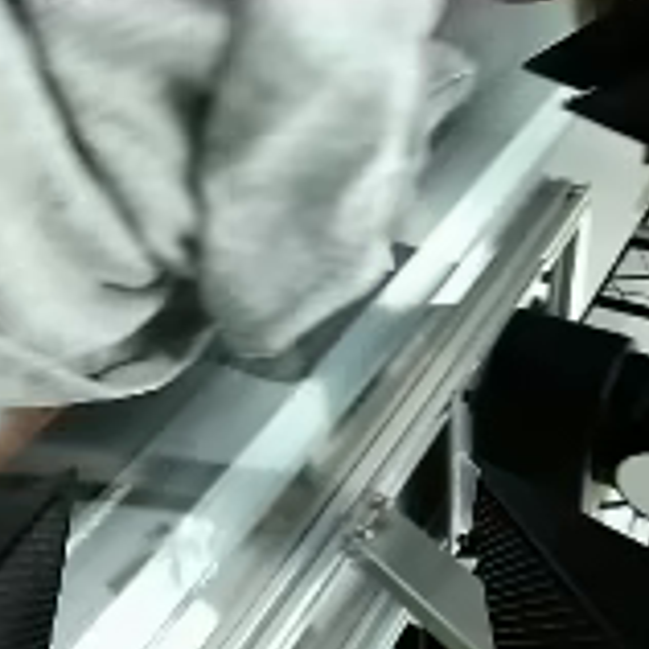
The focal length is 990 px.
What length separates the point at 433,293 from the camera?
535mm

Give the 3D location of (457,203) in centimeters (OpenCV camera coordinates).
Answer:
(7.2, -6.5, 54.0)

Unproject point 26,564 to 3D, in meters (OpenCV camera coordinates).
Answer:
(-0.042, 0.034, 0.136)

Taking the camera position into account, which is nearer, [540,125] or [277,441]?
[277,441]

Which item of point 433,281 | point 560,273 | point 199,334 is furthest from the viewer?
point 560,273

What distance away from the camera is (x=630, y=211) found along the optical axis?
911 mm

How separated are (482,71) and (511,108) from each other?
50mm

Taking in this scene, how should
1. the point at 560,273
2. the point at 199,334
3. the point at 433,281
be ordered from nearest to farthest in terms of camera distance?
the point at 199,334 → the point at 433,281 → the point at 560,273

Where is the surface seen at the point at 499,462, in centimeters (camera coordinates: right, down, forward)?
(10.6, 8.4, 60.7)

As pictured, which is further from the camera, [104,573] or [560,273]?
[560,273]

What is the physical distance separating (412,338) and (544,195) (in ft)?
0.651

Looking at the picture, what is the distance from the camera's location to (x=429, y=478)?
58.4cm

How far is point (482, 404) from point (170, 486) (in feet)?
0.883

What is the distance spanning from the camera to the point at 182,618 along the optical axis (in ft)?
1.269

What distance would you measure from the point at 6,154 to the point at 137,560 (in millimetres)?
173

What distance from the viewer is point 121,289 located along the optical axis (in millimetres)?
294

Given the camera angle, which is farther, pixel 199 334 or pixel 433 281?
pixel 433 281

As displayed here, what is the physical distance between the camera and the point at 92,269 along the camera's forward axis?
0.277 metres

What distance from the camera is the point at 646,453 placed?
54.7 centimetres

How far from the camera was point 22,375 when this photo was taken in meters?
0.267

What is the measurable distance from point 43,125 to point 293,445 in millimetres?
221

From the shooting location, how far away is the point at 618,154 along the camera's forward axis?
0.818m

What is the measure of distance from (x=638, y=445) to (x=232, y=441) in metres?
0.262
